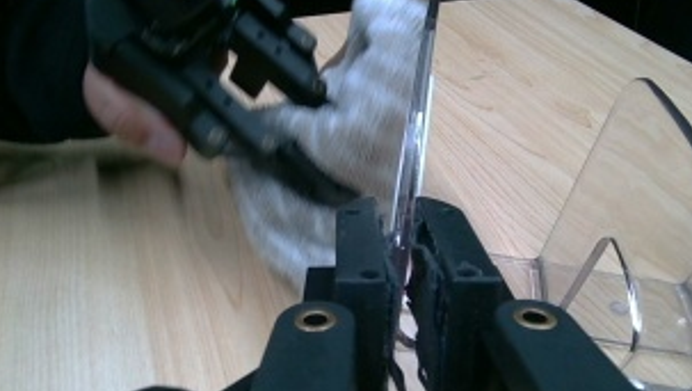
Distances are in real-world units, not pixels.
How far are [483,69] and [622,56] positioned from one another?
15.6 cm

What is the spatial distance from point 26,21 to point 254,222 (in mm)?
146

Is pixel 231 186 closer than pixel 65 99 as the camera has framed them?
No

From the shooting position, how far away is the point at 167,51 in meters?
0.202

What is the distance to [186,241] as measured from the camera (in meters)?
0.276

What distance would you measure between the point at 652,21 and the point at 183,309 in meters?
1.535

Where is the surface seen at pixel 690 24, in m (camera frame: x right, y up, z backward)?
(0.933, 0.464, -1.323)

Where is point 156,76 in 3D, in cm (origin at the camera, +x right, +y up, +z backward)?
(-7.7, 4.8, -20.3)

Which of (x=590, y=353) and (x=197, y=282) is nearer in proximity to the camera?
(x=590, y=353)

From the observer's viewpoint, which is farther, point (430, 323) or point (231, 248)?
point (231, 248)

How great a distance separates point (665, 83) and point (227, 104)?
0.416m

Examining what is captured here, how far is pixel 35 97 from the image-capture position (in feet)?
0.831

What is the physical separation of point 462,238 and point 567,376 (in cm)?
3.3

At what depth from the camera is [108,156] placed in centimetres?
32.7

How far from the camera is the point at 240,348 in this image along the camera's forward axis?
228 mm

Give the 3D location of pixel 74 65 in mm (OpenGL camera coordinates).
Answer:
(-130, 62, -241)

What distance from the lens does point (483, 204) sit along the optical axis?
12.20 inches

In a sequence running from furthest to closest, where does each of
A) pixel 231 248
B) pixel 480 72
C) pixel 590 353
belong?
pixel 480 72 > pixel 231 248 > pixel 590 353

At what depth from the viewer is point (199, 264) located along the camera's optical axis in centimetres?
26.4

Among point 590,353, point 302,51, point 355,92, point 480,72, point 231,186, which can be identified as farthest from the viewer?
point 480,72

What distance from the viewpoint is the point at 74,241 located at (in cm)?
27.3

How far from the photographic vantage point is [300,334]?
6.6 cm
